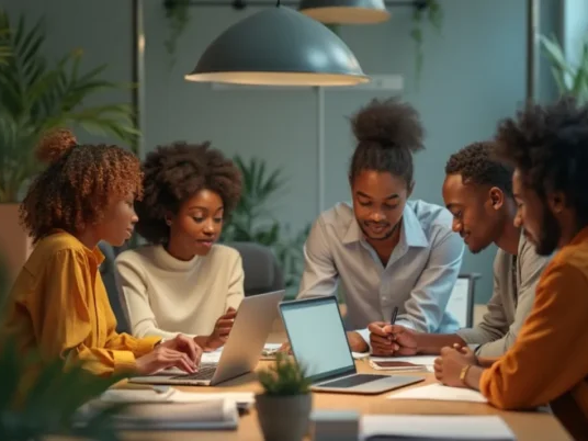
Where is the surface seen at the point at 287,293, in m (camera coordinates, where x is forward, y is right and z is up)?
(6.96, -0.04, -0.45)

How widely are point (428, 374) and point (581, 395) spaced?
58 cm

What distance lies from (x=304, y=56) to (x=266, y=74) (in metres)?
0.50

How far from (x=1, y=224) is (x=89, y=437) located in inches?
200

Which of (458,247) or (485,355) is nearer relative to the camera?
(485,355)

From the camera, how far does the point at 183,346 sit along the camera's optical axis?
2.63 meters

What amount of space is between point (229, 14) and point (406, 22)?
1127 millimetres

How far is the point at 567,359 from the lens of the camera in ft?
6.86

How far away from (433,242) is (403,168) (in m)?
0.25

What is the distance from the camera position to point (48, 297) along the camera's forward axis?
242 centimetres

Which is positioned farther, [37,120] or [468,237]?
[37,120]

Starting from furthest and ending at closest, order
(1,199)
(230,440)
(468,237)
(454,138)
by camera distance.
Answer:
(454,138) → (1,199) → (468,237) → (230,440)

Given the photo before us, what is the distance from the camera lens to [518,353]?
6.96 feet

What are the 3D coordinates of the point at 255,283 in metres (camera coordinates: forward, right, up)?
(3.94, -0.14, -0.22)

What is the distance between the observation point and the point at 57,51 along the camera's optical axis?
720 cm

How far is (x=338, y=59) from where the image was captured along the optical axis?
319 centimetres

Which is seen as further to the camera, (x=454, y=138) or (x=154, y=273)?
(x=454, y=138)

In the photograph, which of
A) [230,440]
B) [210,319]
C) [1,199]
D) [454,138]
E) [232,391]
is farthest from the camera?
[454,138]

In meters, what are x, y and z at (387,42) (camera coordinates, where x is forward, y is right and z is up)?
(7.20, 0.60, 1.14)

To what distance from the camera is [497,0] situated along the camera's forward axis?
7194 millimetres

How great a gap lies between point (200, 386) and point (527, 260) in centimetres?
86

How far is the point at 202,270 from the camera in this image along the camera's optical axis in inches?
138

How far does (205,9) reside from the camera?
282 inches
